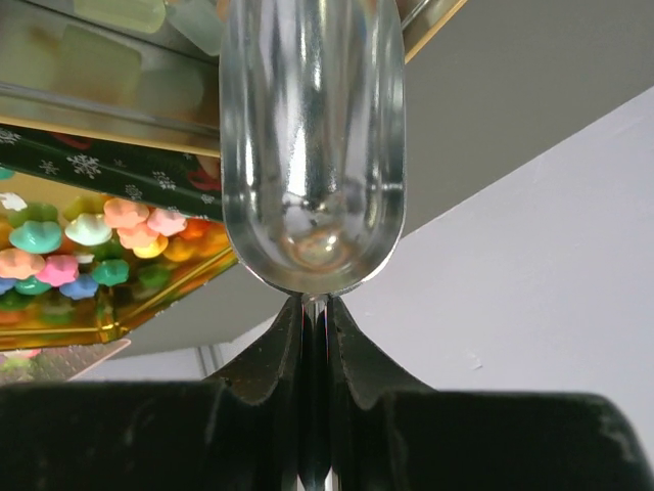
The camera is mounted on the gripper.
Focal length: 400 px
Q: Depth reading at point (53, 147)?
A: ~133 mm
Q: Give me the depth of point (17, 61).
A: ~114 mm
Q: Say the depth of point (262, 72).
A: ~117 mm
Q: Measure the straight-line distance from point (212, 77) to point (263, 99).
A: ~61 mm
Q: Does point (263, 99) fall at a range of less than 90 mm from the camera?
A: nope
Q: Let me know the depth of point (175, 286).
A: ~276 mm
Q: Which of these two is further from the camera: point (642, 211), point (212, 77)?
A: point (642, 211)
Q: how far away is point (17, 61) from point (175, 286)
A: ~182 mm
